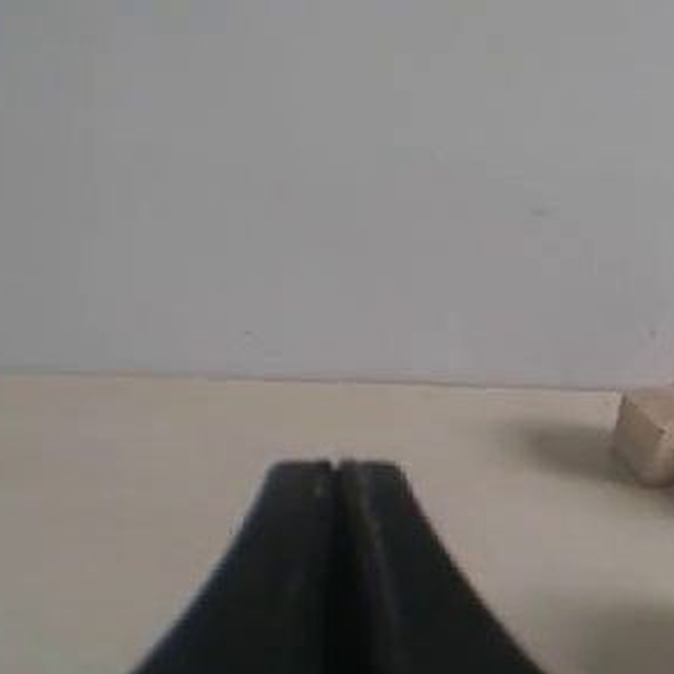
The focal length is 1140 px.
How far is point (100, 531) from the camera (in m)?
0.593
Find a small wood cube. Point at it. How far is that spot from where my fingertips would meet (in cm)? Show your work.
Where the fingertips would meet: pixel (349, 546), depth ≈ 12.0 cm
Small wood cube: pixel (665, 427), depth ≈ 63.3 cm
Ahead = object depth − fingertip depth = 63.3 − 12.0 = 51.3 cm
Right of the fingertips ≈ 18.2 cm
Down from the fingertips ≈ 7.0 cm
Total distance = √(ahead² + right² + down²) = √(51.3² + 18.2² + 7.0²) = 54.9 cm
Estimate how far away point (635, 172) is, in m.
0.661
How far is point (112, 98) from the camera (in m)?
0.632
